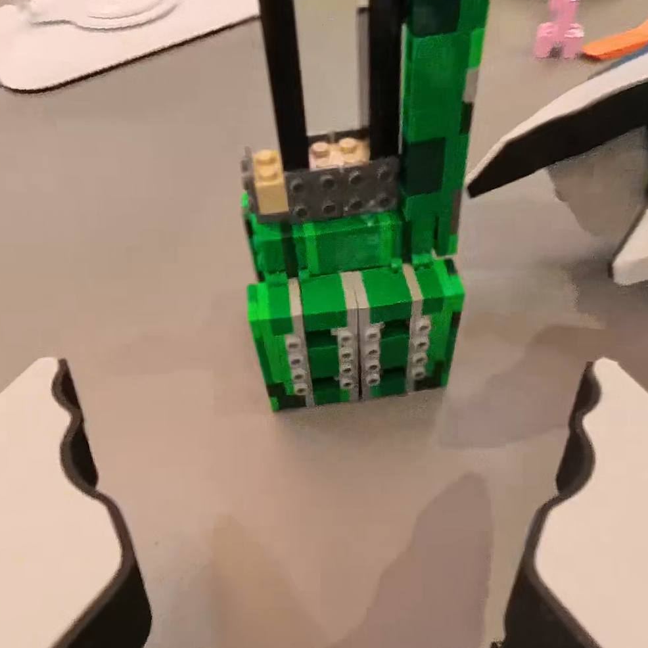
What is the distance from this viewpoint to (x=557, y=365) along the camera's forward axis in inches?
7.78

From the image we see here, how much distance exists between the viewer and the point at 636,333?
20.5 cm

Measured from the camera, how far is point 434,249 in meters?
0.16

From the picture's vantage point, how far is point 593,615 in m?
0.06

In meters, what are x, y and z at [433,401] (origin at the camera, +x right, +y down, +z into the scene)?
(0.040, 0.029, 0.191)

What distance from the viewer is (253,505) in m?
0.17

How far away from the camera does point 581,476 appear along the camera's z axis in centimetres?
8.7

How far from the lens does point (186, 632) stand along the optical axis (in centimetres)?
14.4

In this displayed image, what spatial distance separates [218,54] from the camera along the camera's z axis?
1.300 feet

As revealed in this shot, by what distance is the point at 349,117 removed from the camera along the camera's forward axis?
32.6cm

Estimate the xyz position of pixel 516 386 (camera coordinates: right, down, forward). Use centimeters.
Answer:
(7.1, 2.4, 19.3)

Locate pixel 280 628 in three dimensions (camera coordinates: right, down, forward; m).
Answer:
(-0.012, 0.088, 0.143)
